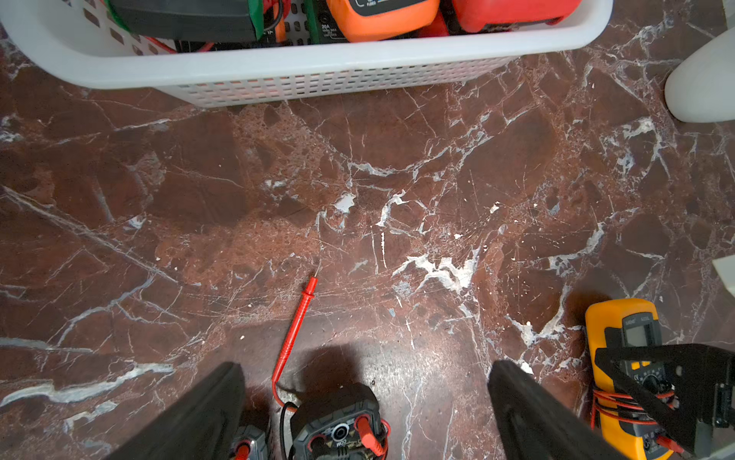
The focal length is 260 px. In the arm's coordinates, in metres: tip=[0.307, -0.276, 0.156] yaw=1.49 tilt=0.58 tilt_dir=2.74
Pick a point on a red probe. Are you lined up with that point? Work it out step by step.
Red probe: at (307, 294)
Going straight down, the gripper lands at: (333, 301)
Error right in the picture ≈ -0.024 m
Error up in the picture ≈ 0.007 m
Picture right, in the arm's axes = (cos(yaw), sin(yaw)) = (cos(1.49), sin(1.49)) = (0.081, 0.997)
Picture up, in the arm's axes = (-sin(yaw), cos(yaw)) = (-0.997, 0.081)
Move = error right × picture right + error up × picture up = -0.024 × (0.081, 0.997) + 0.007 × (-0.997, 0.081) = (-0.009, -0.023) m
Goal = tip + move = (0.307, -0.276) + (-0.009, -0.023) = (0.298, -0.299) m
Distance to move = √((-0.009)² + (-0.023)²) = 0.025 m
Lined up (within 0.02 m)? 0.025 ≥ 0.02, so no
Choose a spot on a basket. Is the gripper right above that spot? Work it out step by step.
Basket: at (67, 34)
Going straight down, the gripper lands at: (333, 301)
Error right in the picture ≈ -0.139 m
Error up in the picture ≈ 0.141 m
Picture right, in the arm's axes = (cos(yaw), sin(yaw)) = (cos(1.49), sin(1.49)) = (0.081, 0.997)
Picture up, in the arm's axes = (-sin(yaw), cos(yaw)) = (-0.997, 0.081)
Move = error right × picture right + error up × picture up = -0.139 × (0.081, 0.997) + 0.141 × (-0.997, 0.081) = (-0.152, -0.127) m
Goal = tip + move = (0.307, -0.276) + (-0.152, -0.127) = (0.155, -0.403) m
Distance to move = √((-0.152)² + (-0.127)²) = 0.198 m
Lined up (within 0.02 m)? 0.198 ≥ 0.02, so no
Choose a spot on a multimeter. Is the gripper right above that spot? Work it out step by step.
Multimeter: at (621, 321)
Going straight down, the gripper lands at: (333, 301)
Error right in the picture ≈ 0.273 m
Error up in the picture ≈ -0.021 m
Picture right, in the arm's axes = (cos(yaw), sin(yaw)) = (cos(1.49), sin(1.49)) = (0.081, 0.997)
Picture up, in the arm's axes = (-sin(yaw), cos(yaw)) = (-0.997, 0.081)
Move = error right × picture right + error up × picture up = 0.273 × (0.081, 0.997) + (-0.021) × (-0.997, 0.081) = (0.043, 0.270) m
Goal = tip + move = (0.307, -0.276) + (0.043, 0.270) = (0.350, -0.006) m
Distance to move = √(0.043² + 0.270²) = 0.273 m
Lined up (within 0.02 m)? 0.273 ≥ 0.02, so no
